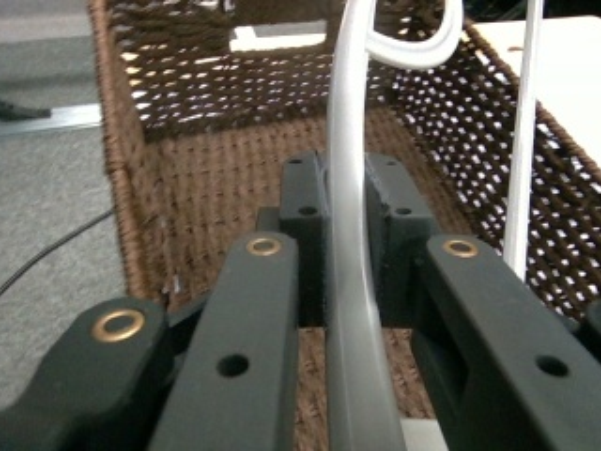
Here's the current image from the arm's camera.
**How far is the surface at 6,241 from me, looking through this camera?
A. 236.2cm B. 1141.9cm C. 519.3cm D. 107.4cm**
D. 107.4cm

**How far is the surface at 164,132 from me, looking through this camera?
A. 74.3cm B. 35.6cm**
B. 35.6cm

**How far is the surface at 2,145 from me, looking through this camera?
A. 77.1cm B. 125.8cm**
B. 125.8cm

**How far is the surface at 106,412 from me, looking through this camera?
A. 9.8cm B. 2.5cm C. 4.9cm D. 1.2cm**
C. 4.9cm

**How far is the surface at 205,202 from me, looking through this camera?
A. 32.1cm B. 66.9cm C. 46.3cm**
A. 32.1cm

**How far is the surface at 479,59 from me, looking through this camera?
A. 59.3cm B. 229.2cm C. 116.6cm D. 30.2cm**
D. 30.2cm

